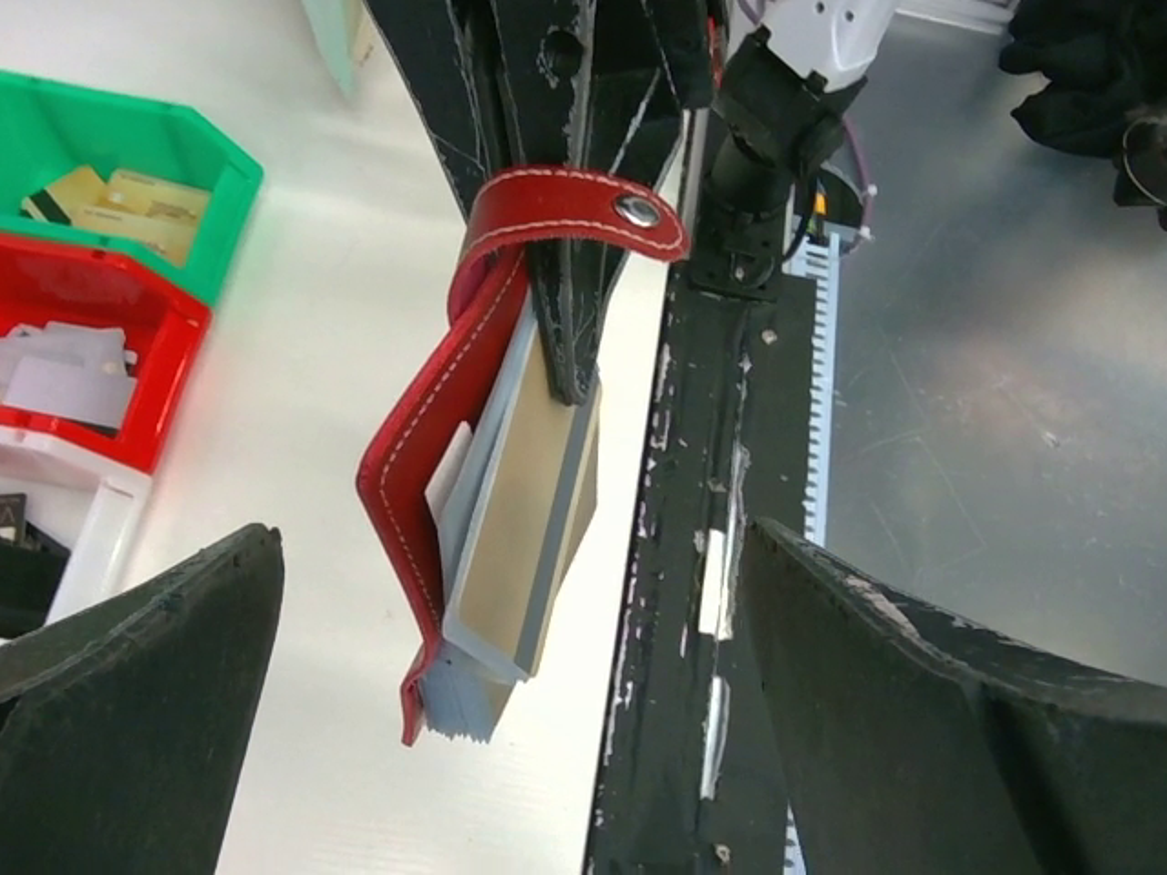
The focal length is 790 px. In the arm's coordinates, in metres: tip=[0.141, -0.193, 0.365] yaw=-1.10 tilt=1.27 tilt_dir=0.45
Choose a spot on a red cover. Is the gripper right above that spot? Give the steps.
Red cover: at (542, 201)
Where the gripper would land: (506, 553)
Error right in the image ≈ 0.005 m
Error up in the image ≈ 0.057 m
Image right, in the arm's axes = (cos(yaw), sin(yaw)) = (cos(-1.10), sin(-1.10)) = (0.454, -0.891)
Image up, in the arm's axes = (-sin(yaw), cos(yaw)) = (0.891, 0.454)
Move = error right × image right + error up × image up = 0.005 × (0.454, -0.891) + 0.057 × (0.891, 0.454) = (0.053, 0.021) m
Goal = tip + move = (0.141, -0.193) + (0.053, 0.021) = (0.194, -0.172) m
Distance to move = √(0.053² + 0.021²) = 0.057 m
Lined up (within 0.02 m)? 0.057 ≥ 0.02, so no
